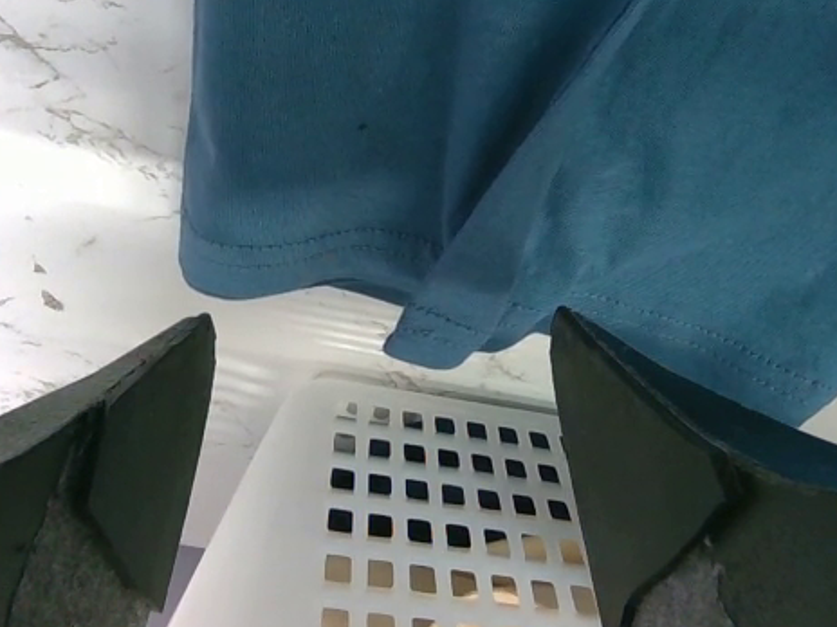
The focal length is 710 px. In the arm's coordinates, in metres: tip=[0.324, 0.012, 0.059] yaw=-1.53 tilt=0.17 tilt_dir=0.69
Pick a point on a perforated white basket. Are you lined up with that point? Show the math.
Perforated white basket: pixel (399, 532)
Going straight down, the gripper lands at: (398, 200)
Error right in the picture ≈ 0.006 m
Error up in the picture ≈ -0.065 m
Picture right, in the arm's axes = (cos(yaw), sin(yaw)) = (cos(-1.53), sin(-1.53)) = (0.041, -0.999)
Picture up, in the arm's axes = (-sin(yaw), cos(yaw)) = (0.999, 0.041)
Move = error right × picture right + error up × picture up = 0.006 × (0.041, -0.999) + (-0.065) × (0.999, 0.041) = (-0.065, -0.009) m
Target = tip + move = (0.324, 0.012) + (-0.065, -0.009) = (0.259, 0.003) m
Length of the move = √((-0.065)² + (-0.009)²) = 0.066 m
Lined up (within 0.02 m)? 0.066 ≥ 0.02, so no
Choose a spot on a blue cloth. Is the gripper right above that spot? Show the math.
Blue cloth: pixel (607, 60)
Going straight down, the gripper lands at: (398, 200)
Error right in the picture ≈ 0.045 m
Error up in the picture ≈ 0.040 m
Picture right, in the arm's axes = (cos(yaw), sin(yaw)) = (cos(-1.53), sin(-1.53)) = (0.041, -0.999)
Picture up, in the arm's axes = (-sin(yaw), cos(yaw)) = (0.999, 0.041)
Move = error right × picture right + error up × picture up = 0.045 × (0.041, -0.999) + 0.040 × (0.999, 0.041) = (0.042, -0.043) m
Target = tip + move = (0.324, 0.012) + (0.042, -0.043) = (0.366, -0.031) m
Length of the move = √(0.042² + (-0.043)²) = 0.060 m
Lined up (within 0.02 m)? 0.060 ≥ 0.02, so no
